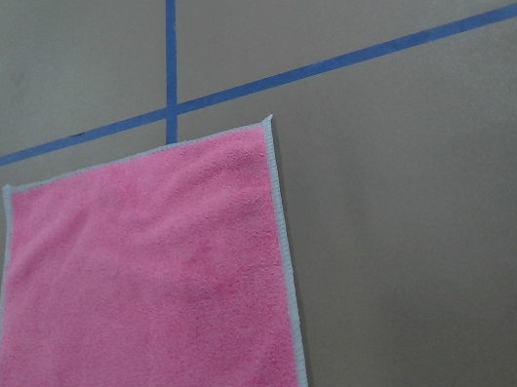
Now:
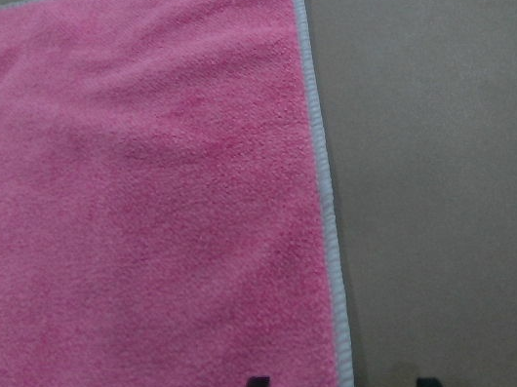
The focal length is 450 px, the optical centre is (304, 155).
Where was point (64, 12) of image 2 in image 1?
[115, 177]
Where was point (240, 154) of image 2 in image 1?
[237, 291]
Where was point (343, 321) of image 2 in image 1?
out of view
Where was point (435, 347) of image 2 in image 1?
out of view
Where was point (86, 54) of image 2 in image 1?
[132, 213]
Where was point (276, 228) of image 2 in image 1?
[263, 348]
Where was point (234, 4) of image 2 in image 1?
[227, 167]
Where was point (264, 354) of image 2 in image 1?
out of view
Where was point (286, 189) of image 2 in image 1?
[268, 318]
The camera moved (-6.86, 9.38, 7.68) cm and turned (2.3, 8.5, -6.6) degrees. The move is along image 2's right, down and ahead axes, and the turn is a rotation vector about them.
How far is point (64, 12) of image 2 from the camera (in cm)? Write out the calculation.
Same point in image 1: (115, 177)
Lens distortion: small
Corrected for the turn = (115, 177) rotated by (-2.3, -8.5, 6.6) degrees = (28, 170)
Shift in y = 170 - 12 = 158 px
Pixels from centre = 170 - 155 = 15 px
Depth = (focal length * move down - pixels from centre * move ahead) / shift = (450 * 9.38 - 15 * 7.68) / 158 = (4221 - 115.2) / 158 = 4105.8 / 158 = 26.0 cm
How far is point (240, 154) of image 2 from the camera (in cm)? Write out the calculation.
Same point in image 1: (237, 291)
Lens distortion: small
Corrected for the turn = (237, 291) rotated by (-2.3, -8.5, 6.6) degrees = (148, 303)
Shift in y = 303 - 154 = 149 px
Pixels from centre = 303 - 155 = 148 px
Depth = (focal length * move down - pixels from centre * move ahead) / shift = (450 * 9.38 - 148 * 7.68) / 149 = (4221 - 1136.64) / 149 = 3084.36 / 149 = 20.7 cm
